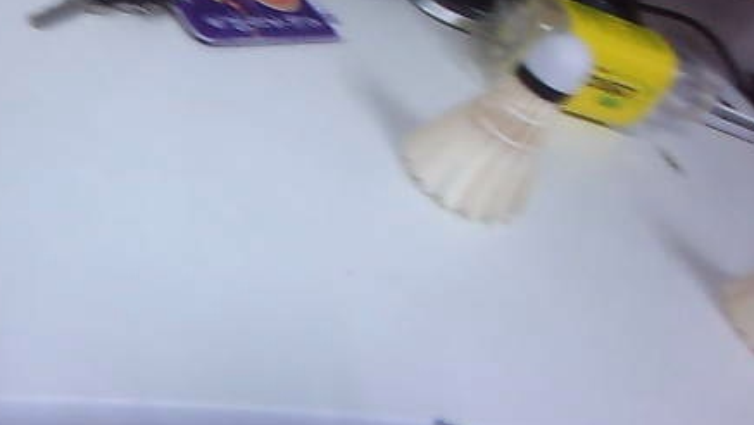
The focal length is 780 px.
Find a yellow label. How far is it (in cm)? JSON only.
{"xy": [635, 71], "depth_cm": 46.7}
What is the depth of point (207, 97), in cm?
33.5
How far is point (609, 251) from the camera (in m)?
0.39
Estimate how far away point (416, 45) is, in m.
0.47
